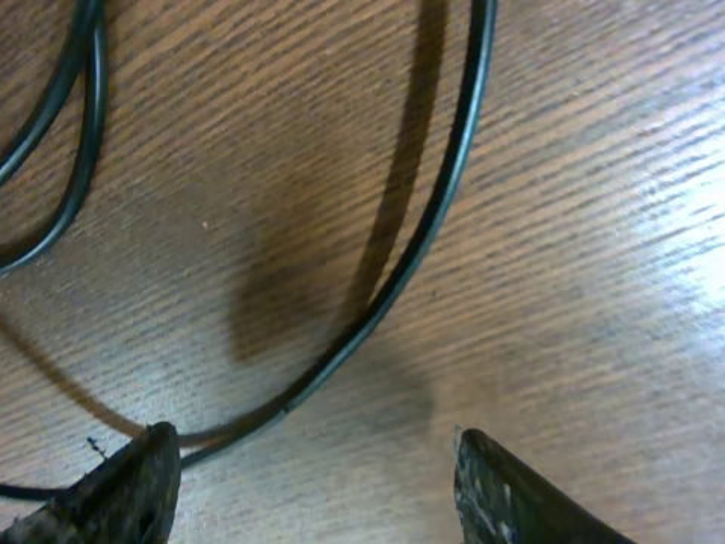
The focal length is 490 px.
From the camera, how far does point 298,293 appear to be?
0.096 m

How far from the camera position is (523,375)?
100mm

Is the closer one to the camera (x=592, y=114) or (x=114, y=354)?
(x=592, y=114)

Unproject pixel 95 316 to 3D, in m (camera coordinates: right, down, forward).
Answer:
(-0.058, 0.010, 0.101)

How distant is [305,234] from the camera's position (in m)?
0.091

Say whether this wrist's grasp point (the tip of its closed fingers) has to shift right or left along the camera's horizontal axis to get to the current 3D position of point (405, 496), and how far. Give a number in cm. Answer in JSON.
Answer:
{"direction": "right", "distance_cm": 1.8}

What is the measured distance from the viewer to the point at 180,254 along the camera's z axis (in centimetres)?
9.4

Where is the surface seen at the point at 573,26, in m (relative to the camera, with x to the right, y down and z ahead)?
(0.031, -0.037, 0.075)

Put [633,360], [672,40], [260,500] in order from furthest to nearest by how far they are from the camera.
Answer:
1. [260,500]
2. [633,360]
3. [672,40]

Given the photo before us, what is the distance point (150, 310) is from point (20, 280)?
0.029 m

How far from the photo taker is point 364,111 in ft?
0.267

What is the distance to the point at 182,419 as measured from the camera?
0.363ft

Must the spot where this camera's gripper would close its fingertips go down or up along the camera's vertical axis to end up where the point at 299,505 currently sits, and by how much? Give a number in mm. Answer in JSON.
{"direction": "down", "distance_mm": 23}

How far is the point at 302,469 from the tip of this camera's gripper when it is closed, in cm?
2.4

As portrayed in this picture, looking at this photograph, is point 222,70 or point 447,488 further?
point 447,488

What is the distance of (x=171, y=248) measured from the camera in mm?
94

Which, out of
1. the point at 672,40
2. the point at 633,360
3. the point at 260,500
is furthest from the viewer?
the point at 260,500

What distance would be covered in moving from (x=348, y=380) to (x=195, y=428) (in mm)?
39

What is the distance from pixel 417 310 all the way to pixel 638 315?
40 mm

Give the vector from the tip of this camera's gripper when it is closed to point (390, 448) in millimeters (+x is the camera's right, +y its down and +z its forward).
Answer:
(14, 5, 15)

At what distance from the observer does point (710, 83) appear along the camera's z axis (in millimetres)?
78

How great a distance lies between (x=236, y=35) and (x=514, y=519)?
8.4 centimetres

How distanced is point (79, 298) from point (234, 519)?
2.68 inches

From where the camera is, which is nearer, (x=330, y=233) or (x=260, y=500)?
(x=330, y=233)

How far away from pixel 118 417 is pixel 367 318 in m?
0.067

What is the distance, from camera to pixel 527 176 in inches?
3.33

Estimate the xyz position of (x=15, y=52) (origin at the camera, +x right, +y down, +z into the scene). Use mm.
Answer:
(-61, -39, 80)
